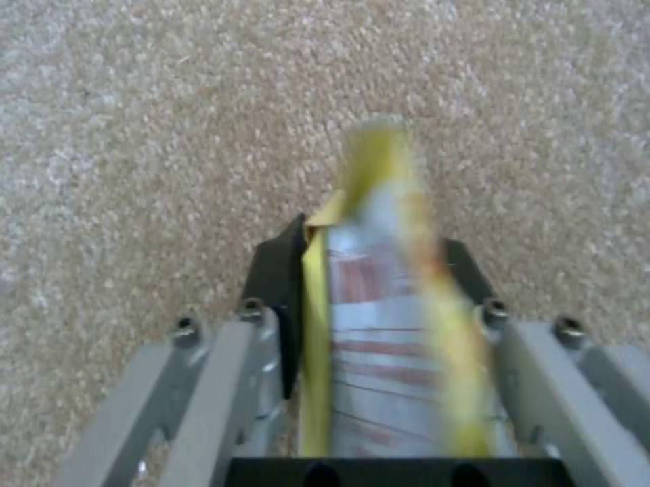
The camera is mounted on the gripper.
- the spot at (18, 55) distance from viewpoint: 16 cm
